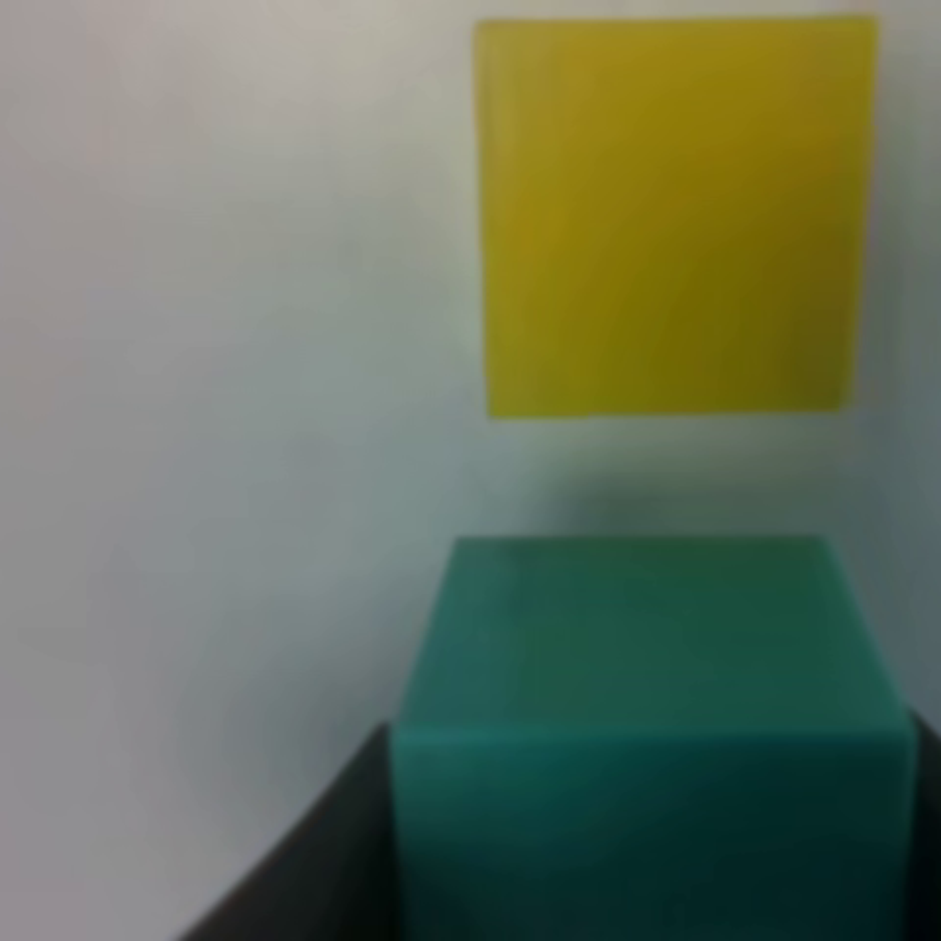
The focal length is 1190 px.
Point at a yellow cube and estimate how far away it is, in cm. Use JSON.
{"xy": [675, 218], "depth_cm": 12.2}
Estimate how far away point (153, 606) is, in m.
0.172
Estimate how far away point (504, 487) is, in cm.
17.0
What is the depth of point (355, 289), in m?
0.160
